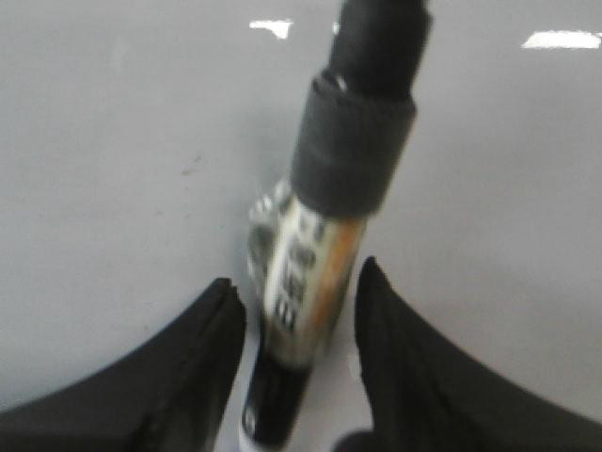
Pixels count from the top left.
Find the distance between the surface at column 372, row 298 and the camera. I need it in cm. Format: JSON -> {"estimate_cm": 11.2}
The surface at column 311, row 59 is how far from the camera, in cm? Format: JSON -> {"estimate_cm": 11.6}
Which of these two is further from the camera: the surface at column 33, row 29, the surface at column 375, row 44? Format: JSON -> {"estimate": "surface at column 33, row 29"}
what is distance of the surface at column 476, row 73 to the camera
I need it in cm. Format: JSON -> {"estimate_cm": 12.4}
Can you tell if the surface at column 203, row 392 is closer to the camera than the surface at column 63, row 325? Format: JSON -> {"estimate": true}
Taking depth into account, what's the distance between the surface at column 375, row 44 and the surface at column 63, row 325, in cm? Format: JSON -> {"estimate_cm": 10.8}
